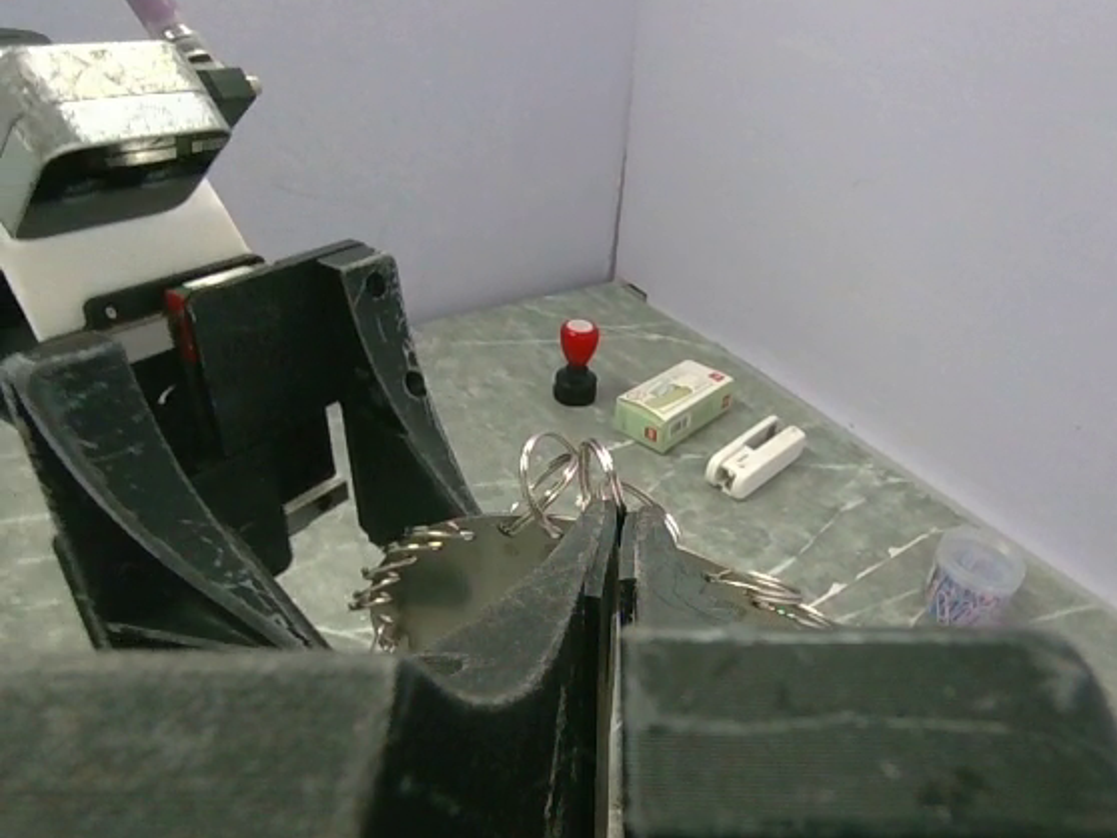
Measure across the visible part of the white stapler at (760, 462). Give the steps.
Real size ≈ 4.2 cm
Edges: (740, 437), (771, 476)
Size in the image = sqrt((771 - 740)^2 + (476 - 437)^2) = 50 px
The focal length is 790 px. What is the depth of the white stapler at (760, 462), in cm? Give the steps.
Distance from the camera = focal length * real size / size in the image = 790 * 4.2 / 50 = 66.4 cm
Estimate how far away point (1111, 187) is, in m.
0.540
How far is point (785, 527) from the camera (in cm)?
63.4
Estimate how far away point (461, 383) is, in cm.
74.9
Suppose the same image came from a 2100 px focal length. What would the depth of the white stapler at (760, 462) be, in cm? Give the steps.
Distance from the camera = focal length * real size / size in the image = 2100 * 4.2 / 50 = 176.4 cm
